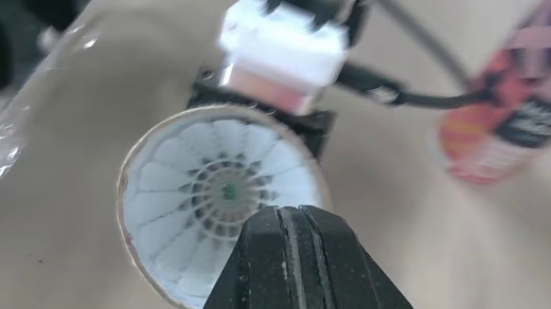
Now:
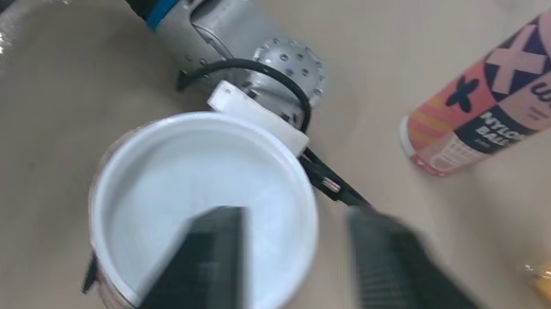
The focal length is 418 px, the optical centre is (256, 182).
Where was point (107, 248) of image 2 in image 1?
moved
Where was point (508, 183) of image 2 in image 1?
out of view
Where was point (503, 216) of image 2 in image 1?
out of view
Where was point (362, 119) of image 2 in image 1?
[386, 139]
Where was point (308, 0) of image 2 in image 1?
hidden
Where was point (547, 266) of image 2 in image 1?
out of view
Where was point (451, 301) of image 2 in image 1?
on the gripper
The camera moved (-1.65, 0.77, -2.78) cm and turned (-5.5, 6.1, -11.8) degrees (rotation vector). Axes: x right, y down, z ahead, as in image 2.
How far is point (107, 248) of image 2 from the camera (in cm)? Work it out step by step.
In image 1: it moved, so can't triangulate
Depth by eye ≈ 11.9 cm
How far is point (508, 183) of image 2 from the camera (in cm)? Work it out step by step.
In image 1: out of view, so can't triangulate
Depth by eye ≈ 37.6 cm
